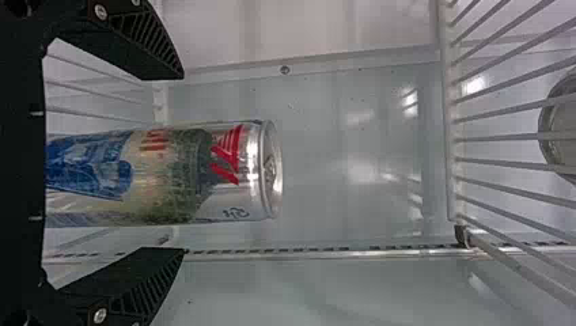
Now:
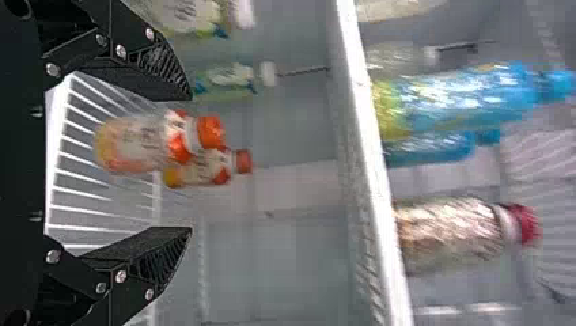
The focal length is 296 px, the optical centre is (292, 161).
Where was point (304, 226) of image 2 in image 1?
[351, 91]
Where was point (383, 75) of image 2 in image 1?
out of view
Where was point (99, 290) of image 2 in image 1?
on the gripper
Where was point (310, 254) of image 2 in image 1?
[359, 142]
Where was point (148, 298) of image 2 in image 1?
on the gripper
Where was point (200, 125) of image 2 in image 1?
out of view
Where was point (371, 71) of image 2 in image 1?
out of view
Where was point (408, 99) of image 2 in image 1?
out of view
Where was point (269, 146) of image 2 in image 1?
out of view
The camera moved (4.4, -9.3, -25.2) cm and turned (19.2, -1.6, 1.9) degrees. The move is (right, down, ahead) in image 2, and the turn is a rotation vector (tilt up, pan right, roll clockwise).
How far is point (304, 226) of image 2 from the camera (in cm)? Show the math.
Same point in image 1: (351, 91)
Lens distortion: small
Corrected for the turn = (351, 91) rotated by (-19.2, 1.6, -1.9) degrees = (358, 189)
Parallax in x = 358 - 304 = 54 px
Pixels from centre = 358 - 292 = 66 px
Depth = (focal length * move right - pixels from centre * move ahead) / parallax = (296 * 4.4 - 66 * (-25.2)) / 54 = (1302.4 - (-1663.2)) / 54 = 2965.6 / 54 = 54.9 cm
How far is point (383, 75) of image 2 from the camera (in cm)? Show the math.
Same point in image 1: out of view, so can't triangulate
Depth by eye ≈ 43.5 cm
